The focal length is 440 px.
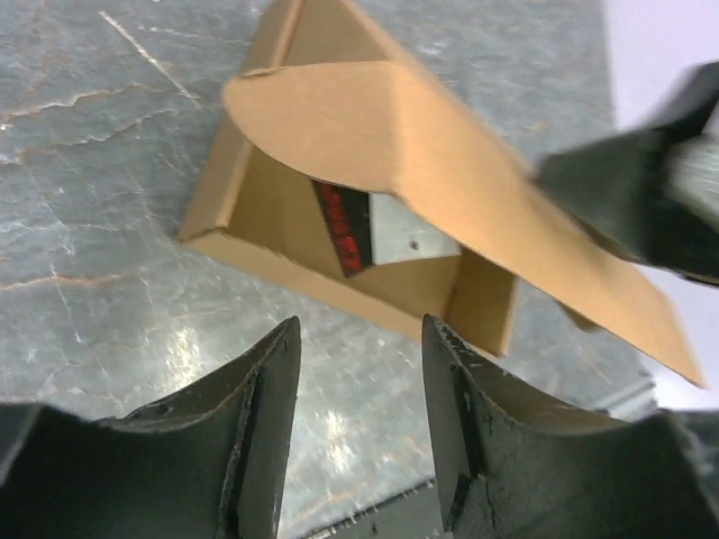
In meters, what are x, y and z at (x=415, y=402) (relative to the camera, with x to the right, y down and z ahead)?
(0.042, 0.114, 0.379)

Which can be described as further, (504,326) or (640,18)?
(640,18)

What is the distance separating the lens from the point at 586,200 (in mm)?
181

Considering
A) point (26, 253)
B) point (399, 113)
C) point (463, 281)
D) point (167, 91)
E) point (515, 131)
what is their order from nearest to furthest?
1. point (399, 113)
2. point (26, 253)
3. point (167, 91)
4. point (463, 281)
5. point (515, 131)

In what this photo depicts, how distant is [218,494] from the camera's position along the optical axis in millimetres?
69

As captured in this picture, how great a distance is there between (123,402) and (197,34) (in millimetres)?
230

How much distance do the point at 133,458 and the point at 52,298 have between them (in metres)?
0.221

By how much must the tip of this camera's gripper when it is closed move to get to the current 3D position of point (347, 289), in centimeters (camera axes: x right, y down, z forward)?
(-1.0, -0.7, 14.8)

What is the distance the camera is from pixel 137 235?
25.0 cm

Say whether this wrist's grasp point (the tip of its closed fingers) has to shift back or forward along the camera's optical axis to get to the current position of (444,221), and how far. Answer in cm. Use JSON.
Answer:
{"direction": "back", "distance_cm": 2.4}

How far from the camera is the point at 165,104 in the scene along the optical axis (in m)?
0.266

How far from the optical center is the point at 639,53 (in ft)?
2.416

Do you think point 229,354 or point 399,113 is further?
point 229,354

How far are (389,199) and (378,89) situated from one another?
246 mm

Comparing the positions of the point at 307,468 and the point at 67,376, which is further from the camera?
the point at 307,468

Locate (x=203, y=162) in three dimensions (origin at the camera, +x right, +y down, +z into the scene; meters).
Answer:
(-0.103, -0.069, 0.278)

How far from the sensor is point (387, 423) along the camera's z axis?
357 millimetres

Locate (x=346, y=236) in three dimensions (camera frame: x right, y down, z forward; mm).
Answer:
(-16, -27, 343)

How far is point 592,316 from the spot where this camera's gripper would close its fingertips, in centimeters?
10.5

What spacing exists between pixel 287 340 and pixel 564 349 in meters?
0.520

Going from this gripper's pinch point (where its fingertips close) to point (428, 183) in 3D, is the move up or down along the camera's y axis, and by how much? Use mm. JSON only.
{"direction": "up", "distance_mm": 44}

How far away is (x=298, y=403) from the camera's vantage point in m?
0.307

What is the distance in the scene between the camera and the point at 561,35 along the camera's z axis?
2.060 feet

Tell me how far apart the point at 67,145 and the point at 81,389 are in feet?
0.423

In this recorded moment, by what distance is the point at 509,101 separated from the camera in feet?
1.707

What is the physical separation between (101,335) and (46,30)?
163mm

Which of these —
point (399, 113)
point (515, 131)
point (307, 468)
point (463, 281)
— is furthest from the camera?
point (515, 131)
